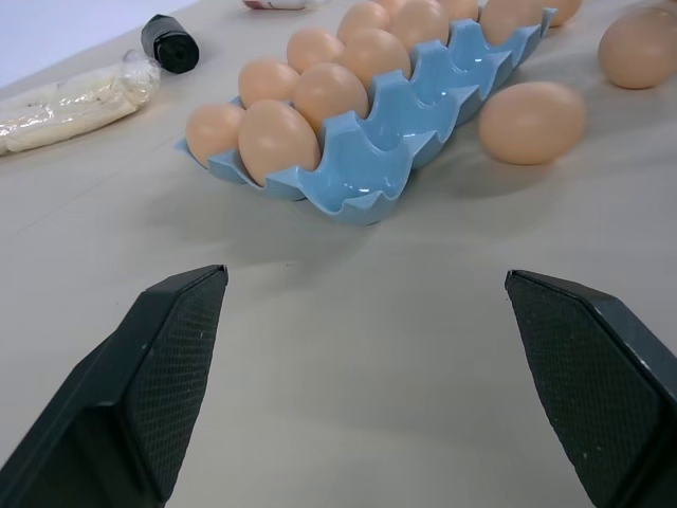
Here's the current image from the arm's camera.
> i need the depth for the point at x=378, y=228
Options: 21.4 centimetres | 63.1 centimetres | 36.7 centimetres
21.4 centimetres
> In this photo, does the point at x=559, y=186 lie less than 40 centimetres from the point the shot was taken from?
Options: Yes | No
Yes
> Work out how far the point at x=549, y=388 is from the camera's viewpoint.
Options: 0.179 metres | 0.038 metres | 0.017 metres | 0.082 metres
0.082 metres
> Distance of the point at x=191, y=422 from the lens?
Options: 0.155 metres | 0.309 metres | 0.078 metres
0.078 metres
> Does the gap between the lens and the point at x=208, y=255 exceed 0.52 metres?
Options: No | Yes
No
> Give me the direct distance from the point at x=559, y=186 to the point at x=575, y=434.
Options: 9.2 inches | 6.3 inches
6.3 inches
